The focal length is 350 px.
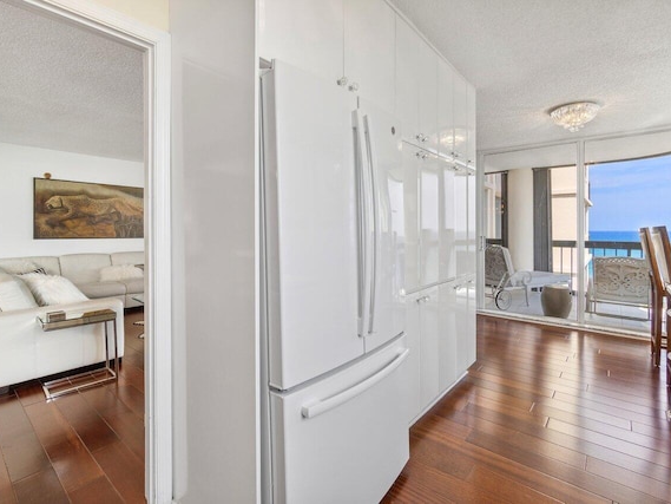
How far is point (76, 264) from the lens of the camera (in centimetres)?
539

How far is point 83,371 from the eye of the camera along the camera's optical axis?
3220 millimetres

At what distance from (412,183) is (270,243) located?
44.3 inches

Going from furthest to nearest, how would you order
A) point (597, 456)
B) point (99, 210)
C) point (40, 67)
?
point (99, 210) > point (40, 67) > point (597, 456)

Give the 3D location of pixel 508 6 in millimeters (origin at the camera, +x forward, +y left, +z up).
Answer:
(1917, -972, 1374)

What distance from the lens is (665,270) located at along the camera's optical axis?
2724 millimetres

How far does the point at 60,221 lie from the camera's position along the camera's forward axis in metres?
5.43

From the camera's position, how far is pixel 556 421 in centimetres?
219

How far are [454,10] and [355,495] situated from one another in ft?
8.11

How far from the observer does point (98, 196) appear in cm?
581

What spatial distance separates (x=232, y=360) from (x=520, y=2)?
7.63 feet

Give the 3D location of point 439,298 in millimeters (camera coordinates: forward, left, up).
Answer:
(2323, -703, -310)

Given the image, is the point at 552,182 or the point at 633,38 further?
the point at 552,182

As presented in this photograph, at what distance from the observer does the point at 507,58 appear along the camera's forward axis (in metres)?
2.49

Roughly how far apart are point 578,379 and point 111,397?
3719 mm

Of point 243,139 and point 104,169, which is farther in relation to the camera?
point 104,169

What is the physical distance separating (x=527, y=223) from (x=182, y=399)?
4844 millimetres

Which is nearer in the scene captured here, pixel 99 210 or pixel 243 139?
pixel 243 139

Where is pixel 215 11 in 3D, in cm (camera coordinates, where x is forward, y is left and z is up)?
(127, 44, 88)

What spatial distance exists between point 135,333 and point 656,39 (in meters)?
5.57

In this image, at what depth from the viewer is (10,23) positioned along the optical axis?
212 centimetres

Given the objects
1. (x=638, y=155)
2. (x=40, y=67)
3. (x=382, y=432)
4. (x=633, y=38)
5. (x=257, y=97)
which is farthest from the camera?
(x=638, y=155)

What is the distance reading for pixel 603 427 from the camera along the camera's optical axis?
6.93ft
